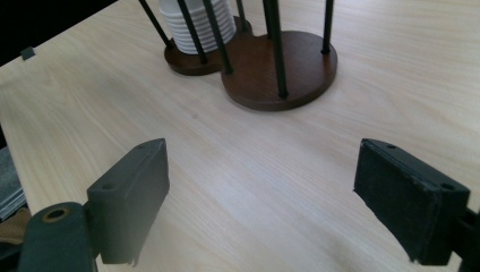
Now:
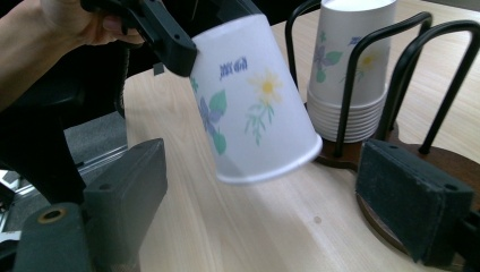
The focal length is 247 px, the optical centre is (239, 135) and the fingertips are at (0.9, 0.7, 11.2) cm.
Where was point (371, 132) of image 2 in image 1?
[228, 36]
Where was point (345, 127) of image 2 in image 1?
[197, 35]
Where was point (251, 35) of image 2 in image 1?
out of view
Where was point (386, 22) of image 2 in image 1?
out of view
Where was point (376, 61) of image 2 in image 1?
out of view
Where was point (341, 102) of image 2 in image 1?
[180, 9]
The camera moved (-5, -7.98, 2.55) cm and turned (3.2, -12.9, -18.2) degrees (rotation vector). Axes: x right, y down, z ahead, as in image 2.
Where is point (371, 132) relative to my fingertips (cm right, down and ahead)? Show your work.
In image 1: (228, 36)
Lens distortion: small
Corrected for the turn = (228, 36) rotated by (-3.2, 12.9, 18.2) degrees = (313, 59)
Shift in y = 59 - 132 = -73 px
Pixels from centre = 59 - 135 = -76 px
Depth = (focal length * move down - pixels from centre * move ahead) / shift = (247 * (-7.98) - (-76) * 2.55) / (-73) = (-1971.06 - (-193.8)) / (-73) = -1777.26 / (-73) = 24.3 cm
Right of the camera ~ 13.1 cm
Down from the camera ~ -0.4 cm
From the fingertips = (right, down, depth) - fingertips = (13.1, -0.4, 24.3) - (0.9, 0.7, 11.2) = (12.2, -1.1, 13.1) cm
Would the fingertips close on that exact spot? no
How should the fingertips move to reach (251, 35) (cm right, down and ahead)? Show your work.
In image 1: out of view, so can't triangulate
Estimated depth ~ 12.6 cm
Right of the camera = (x - centre x) * depth / focal length = (251 - 239) * 12.6 / 247 = 0.6 cm
Down from the camera = (y - centre y) * depth / focal length = (35 - 135) * 12.6 / 247 = -5.1 cm
From the fingertips = (right, down, depth) - fingertips = (0.6, -5.1, 12.6) - (0.9, 0.7, 11.2) = (-0.3, -5.8, 1.4) cm
Would the fingertips close on that exact spot? no
